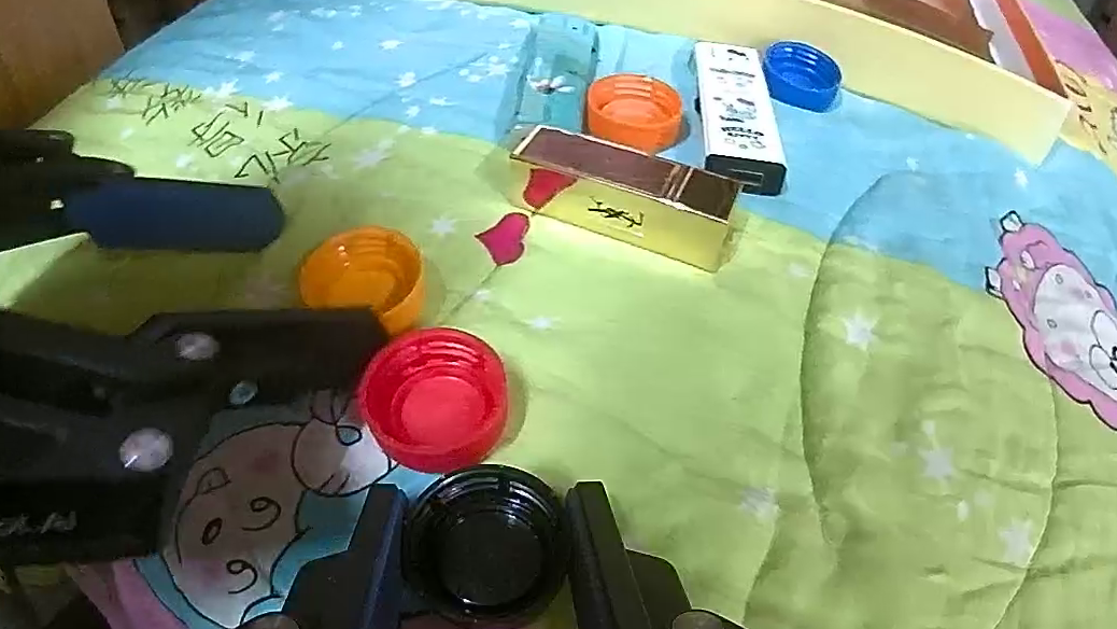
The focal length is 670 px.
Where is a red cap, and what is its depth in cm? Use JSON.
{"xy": [435, 399], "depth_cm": 14.2}
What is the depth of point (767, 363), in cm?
14.7
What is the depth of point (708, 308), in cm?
15.9
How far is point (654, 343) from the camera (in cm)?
15.3
